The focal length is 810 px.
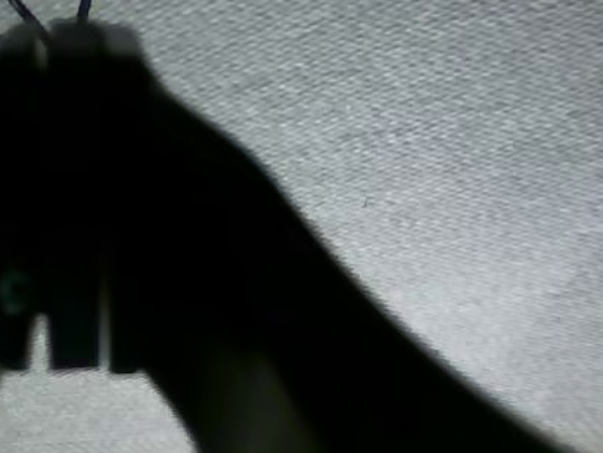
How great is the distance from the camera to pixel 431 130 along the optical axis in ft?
2.395

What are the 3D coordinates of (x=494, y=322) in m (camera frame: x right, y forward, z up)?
(0.179, 0.889, -0.090)

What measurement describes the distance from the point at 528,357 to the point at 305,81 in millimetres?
419

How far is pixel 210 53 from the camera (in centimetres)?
63.4

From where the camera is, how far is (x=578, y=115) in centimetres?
74.9

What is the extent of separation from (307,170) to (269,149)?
0.042 m

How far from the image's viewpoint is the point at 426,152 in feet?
2.438

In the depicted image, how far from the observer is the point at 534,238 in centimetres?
82.9

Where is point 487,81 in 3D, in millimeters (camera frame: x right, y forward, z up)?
(145, 708, 120)

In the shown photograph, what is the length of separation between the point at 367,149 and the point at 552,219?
194mm

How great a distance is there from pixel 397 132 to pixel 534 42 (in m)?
0.125

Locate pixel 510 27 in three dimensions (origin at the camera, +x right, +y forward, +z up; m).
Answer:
(0.158, 0.679, 0.158)

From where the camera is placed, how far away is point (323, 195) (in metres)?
0.750

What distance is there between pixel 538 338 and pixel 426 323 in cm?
11.8

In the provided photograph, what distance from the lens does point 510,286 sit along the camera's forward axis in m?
0.863

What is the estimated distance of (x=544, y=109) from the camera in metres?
0.740

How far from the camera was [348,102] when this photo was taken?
2.271ft
